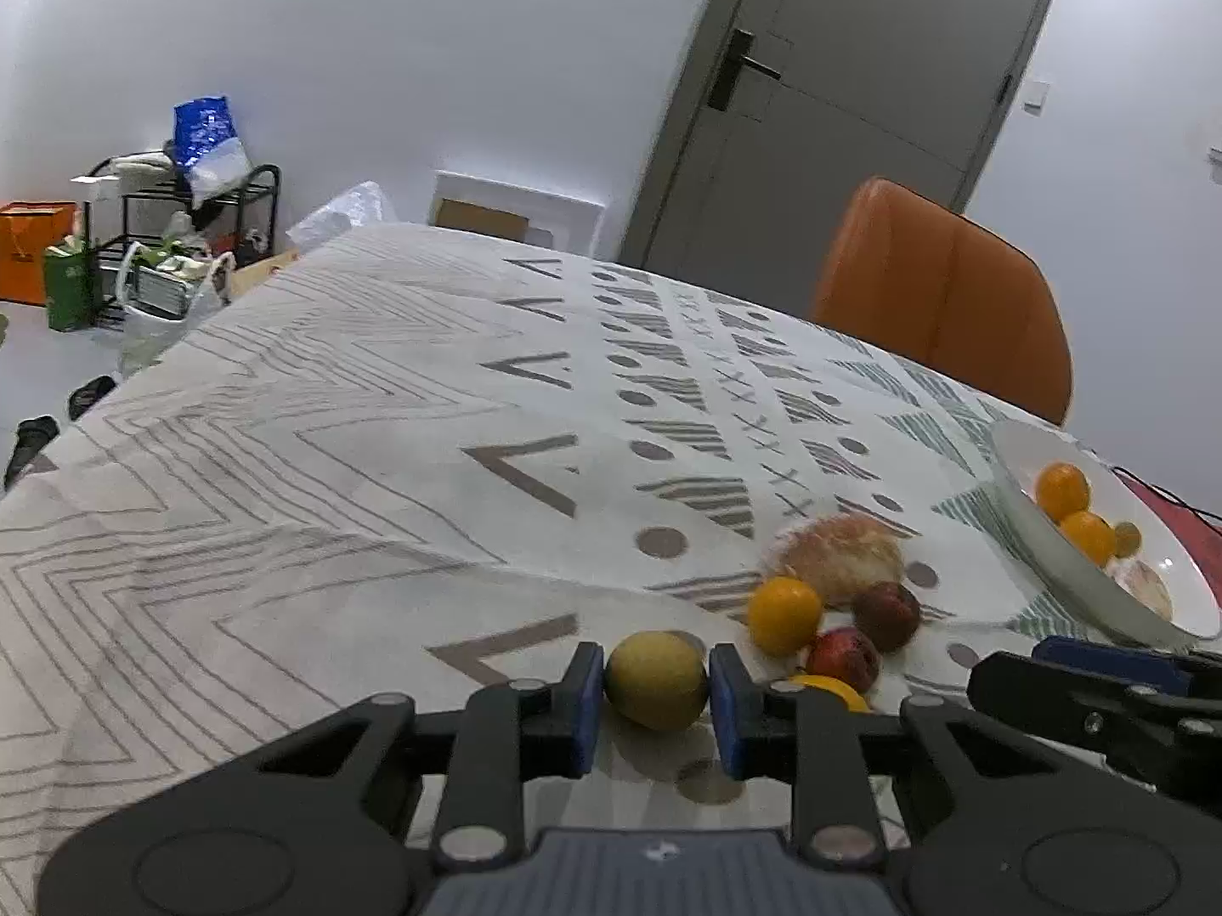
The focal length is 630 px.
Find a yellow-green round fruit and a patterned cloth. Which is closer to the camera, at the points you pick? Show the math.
Yellow-green round fruit: at (654, 671), depth: about 13.9 cm
Patterned cloth: at (437, 460), depth: about 21.2 cm
Depths: 13.9 < 21.2
Closer to the camera: yellow-green round fruit
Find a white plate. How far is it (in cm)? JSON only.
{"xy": [1022, 449], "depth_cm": 37.6}
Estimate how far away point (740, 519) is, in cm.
24.5
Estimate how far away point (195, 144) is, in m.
1.067
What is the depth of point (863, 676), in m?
0.181
